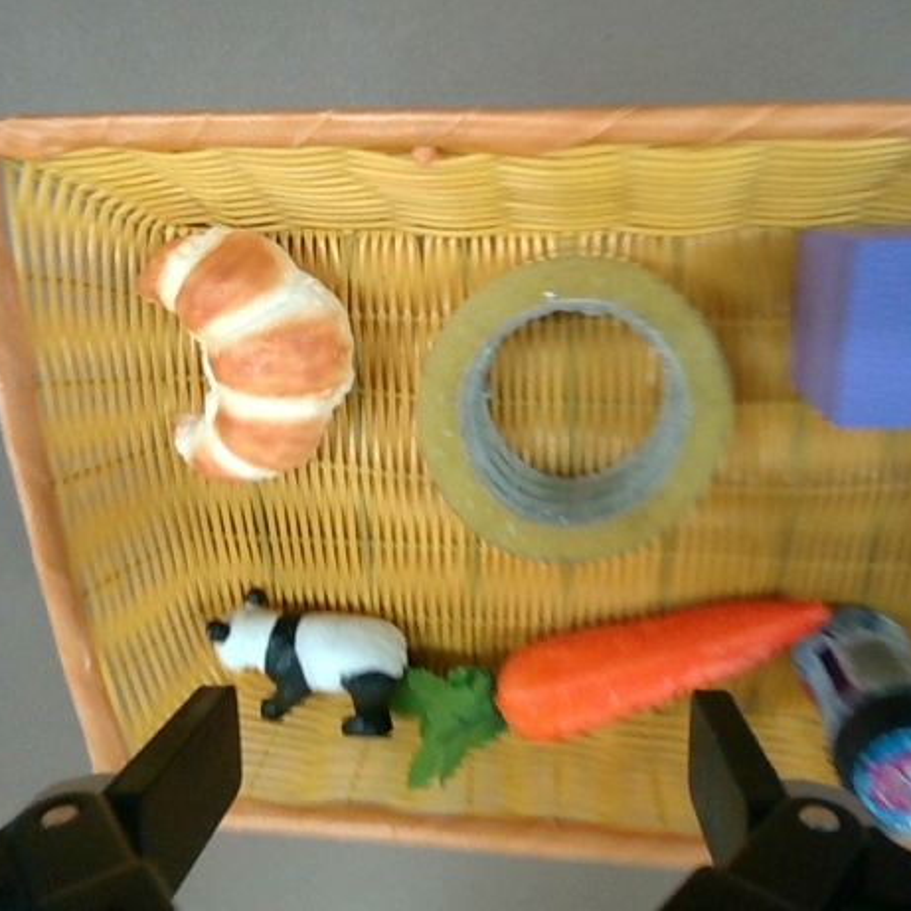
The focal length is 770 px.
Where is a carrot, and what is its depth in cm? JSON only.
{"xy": [574, 682], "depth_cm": 32.2}
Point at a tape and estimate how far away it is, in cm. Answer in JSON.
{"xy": [534, 514], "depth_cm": 28.5}
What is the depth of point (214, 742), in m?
0.14
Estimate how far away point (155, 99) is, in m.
0.31
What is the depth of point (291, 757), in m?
0.34
